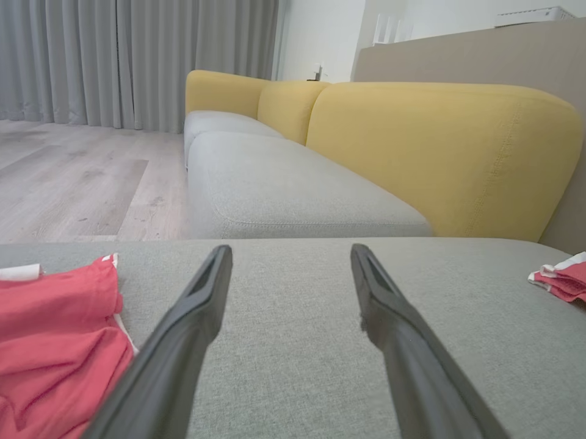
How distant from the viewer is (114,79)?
3.03 m

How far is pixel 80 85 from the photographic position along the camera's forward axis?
295.6cm

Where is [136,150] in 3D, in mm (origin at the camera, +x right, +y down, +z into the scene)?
(-1238, -545, 2364)

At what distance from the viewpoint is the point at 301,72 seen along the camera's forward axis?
263.8 centimetres

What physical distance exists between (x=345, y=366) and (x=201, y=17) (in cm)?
374.9

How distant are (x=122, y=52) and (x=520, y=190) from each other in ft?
11.71

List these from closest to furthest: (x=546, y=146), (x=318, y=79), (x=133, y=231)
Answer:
1. (x=546, y=146)
2. (x=133, y=231)
3. (x=318, y=79)

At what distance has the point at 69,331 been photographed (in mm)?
195

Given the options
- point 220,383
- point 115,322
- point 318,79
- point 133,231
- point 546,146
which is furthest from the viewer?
point 318,79

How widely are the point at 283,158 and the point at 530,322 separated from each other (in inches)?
32.10

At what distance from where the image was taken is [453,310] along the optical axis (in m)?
0.31

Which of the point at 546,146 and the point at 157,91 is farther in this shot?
the point at 157,91

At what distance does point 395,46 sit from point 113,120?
2.94m

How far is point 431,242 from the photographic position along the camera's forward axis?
50.3cm

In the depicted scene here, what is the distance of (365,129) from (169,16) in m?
2.94

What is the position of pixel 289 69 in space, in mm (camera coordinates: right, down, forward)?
(-35, -1462, 2957)

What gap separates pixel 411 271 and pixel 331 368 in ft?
0.67

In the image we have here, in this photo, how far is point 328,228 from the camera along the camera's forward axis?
62.9 centimetres

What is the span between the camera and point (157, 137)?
3.00 m

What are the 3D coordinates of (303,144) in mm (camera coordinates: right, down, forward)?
(64, -431, 1729)

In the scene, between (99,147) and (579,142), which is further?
(99,147)

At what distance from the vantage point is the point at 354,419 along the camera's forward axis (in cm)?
18.6

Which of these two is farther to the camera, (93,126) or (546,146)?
(93,126)
